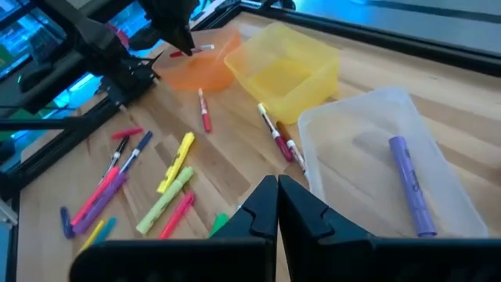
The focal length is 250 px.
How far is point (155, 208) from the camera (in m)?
0.39
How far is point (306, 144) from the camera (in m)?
0.31
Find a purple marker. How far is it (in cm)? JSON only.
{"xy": [91, 215], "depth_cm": 44.0}
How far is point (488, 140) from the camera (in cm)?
28.2
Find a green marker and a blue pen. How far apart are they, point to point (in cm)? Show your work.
Green marker: at (146, 222), depth ≈ 37.6 cm
Blue pen: at (146, 137), depth ≈ 52.1 cm
Gap across the image ≈ 14.3 cm
Depth gap = 52.1 - 37.6 = 14.5 cm
Total distance = √(gap across the image² + depth gap²) = √(14.3² + 14.5²) = 20.4 cm
